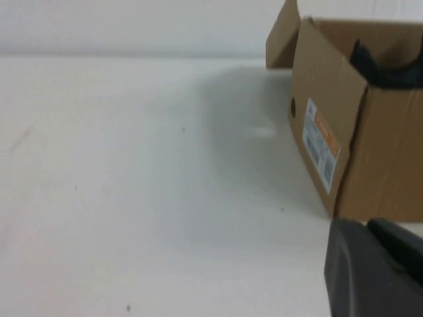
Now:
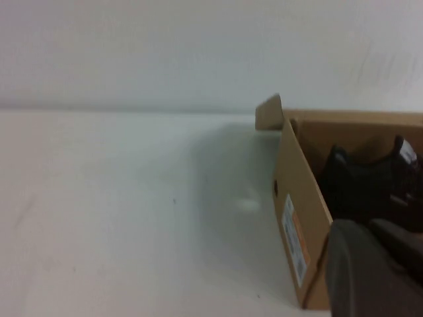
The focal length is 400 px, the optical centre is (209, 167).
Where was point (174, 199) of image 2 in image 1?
[181, 126]
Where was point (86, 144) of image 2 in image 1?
[86, 86]
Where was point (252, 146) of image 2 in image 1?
[263, 87]
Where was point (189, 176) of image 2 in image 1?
[197, 109]
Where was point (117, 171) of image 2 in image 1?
[120, 105]
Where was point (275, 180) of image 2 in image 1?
[291, 101]
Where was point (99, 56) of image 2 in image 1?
out of view
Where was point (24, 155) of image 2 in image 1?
[20, 93]
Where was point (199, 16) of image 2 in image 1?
out of view
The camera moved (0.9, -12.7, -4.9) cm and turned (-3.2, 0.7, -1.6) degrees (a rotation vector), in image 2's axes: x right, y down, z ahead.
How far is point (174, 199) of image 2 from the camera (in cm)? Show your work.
In image 1: (181, 126)
Lens distortion: small
Corrected for the turn = (181, 126) rotated by (3.2, -0.7, 1.6) degrees = (177, 102)
Disparity in y = 102 − 199 = -97 px
Pixels from centre = 102 − 167 = -65 px
Depth = (focal length × move down − pixels from centre × move ahead) ÷ disparity = (400 × (-12.7) − (-65) × (-4.9)) ÷ (-97) = (-5080 − 318.5) ÷ (-97) = -5398.5 ÷ (-97) = 55.7 cm
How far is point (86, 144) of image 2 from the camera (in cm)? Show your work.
In image 1: (86, 86)
Lens distortion: small
Corrected for the turn = (86, 86) rotated by (3.2, -0.7, 1.6) degrees = (82, 59)
Disparity in y = 59 − 144 = -85 px
Pixels from centre = 59 − 167 = -108 px
Depth = (focal length × move down − pixels from centre × move ahead) ÷ disparity = (400 × (-12.7) − (-108) × (-4.9)) ÷ (-85) = (-5080 − 529.2) ÷ (-85) = -5609.2 ÷ (-85) = 66.0 cm
